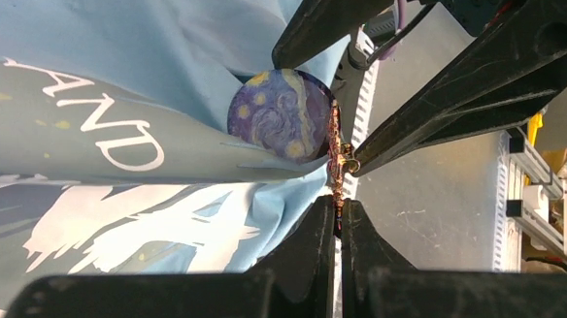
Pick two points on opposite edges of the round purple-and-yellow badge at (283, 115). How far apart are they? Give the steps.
Real span ≈ 3.5 cm
Endpoints: (269, 151), (301, 71)
Apparent span = sqrt((301 - 269)^2 + (151 - 71)^2) = 86 px
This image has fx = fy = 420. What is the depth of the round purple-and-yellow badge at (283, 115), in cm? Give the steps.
Distance from the camera = focal length * real span / apparent span = 420 * 3.5 / 86 = 17.1 cm
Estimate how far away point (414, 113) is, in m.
0.14
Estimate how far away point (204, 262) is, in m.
0.28
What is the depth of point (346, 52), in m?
0.41
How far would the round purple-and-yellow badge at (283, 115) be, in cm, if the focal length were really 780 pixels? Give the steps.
Distance from the camera = focal length * real span / apparent span = 780 * 3.5 / 86 = 31.7 cm
